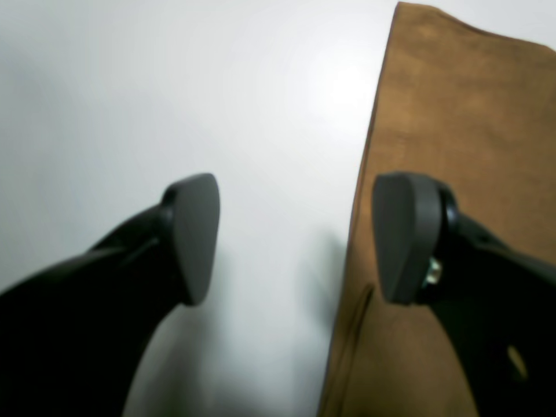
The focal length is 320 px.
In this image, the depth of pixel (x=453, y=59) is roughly 16.6 centimeters.
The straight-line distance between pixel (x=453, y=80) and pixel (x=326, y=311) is 14.6 centimeters.
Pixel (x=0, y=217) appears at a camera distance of 20.1 centimeters.
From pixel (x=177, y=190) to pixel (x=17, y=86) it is 18.5 centimeters.
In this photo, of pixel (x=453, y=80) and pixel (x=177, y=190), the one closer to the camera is pixel (x=177, y=190).
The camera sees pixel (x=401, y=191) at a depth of 8.5 centimeters.
